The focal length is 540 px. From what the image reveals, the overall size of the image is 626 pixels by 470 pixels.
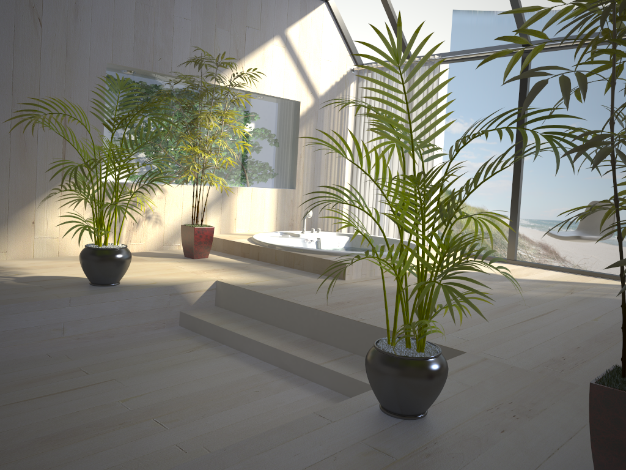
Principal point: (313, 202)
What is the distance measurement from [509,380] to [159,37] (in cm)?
397

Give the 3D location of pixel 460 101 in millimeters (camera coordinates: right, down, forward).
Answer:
(4049, -2773, 14843)

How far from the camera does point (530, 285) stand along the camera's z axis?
163 inches

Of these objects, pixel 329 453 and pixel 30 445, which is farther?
pixel 30 445

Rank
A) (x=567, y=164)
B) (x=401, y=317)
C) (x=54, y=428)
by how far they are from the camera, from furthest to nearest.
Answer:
(x=567, y=164) → (x=401, y=317) → (x=54, y=428)

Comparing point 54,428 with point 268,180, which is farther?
point 268,180

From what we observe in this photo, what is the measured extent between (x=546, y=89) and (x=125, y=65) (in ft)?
41.8

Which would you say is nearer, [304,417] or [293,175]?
[304,417]

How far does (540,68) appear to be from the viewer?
1213 millimetres

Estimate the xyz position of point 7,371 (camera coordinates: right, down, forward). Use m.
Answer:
(-1.43, 0.79, 2.54)

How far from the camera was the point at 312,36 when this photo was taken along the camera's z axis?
19.8ft

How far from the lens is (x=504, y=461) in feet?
4.70

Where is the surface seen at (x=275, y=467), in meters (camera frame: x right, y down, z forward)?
(-0.09, 0.65, 1.34)

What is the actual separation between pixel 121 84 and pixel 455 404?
281cm

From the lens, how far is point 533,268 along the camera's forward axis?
5.08 m

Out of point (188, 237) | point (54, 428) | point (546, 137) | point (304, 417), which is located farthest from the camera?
point (188, 237)

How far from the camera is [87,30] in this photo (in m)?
4.25

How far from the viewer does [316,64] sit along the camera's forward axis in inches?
240

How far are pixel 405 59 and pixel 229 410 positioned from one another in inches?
62.4

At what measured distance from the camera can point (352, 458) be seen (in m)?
1.40

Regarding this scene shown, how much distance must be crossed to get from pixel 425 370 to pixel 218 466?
2.09 ft

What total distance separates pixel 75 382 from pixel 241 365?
0.78 metres

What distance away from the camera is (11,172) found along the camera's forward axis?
3935 millimetres
